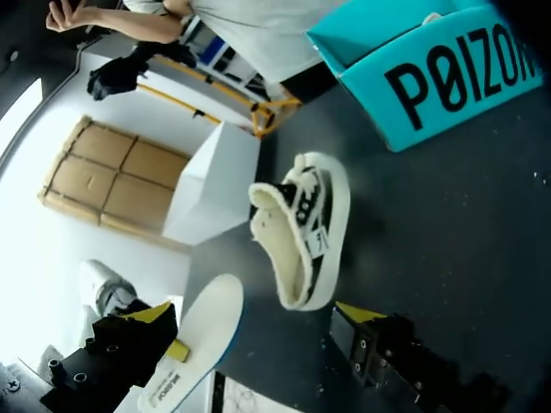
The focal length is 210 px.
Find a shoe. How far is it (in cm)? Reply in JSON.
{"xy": [299, 220], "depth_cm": 25.3}
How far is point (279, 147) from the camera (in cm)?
52.9
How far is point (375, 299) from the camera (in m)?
0.221
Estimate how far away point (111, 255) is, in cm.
128.0
